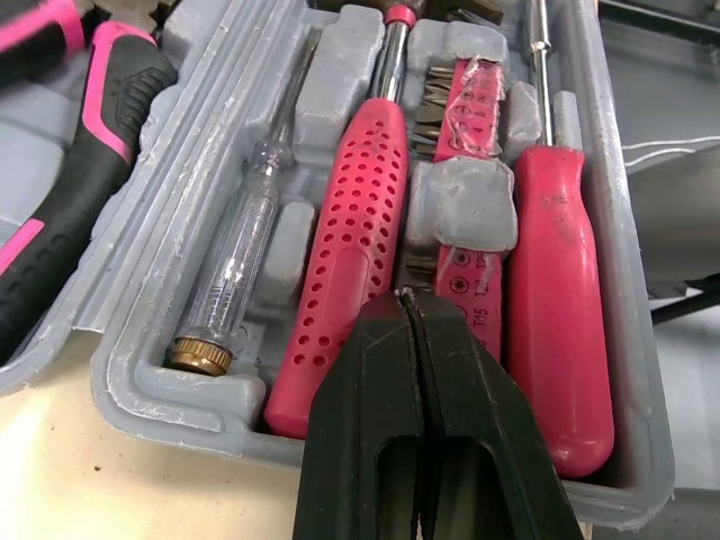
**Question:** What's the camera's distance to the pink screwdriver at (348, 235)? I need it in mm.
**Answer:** 108 mm

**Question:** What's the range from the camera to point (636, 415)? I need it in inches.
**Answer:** 3.6 in

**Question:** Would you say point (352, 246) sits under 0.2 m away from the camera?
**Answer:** Yes

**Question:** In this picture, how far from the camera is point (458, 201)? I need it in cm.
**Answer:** 11.9 cm

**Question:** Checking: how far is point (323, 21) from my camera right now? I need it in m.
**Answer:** 0.157 m

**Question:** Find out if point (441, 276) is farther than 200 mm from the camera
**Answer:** No

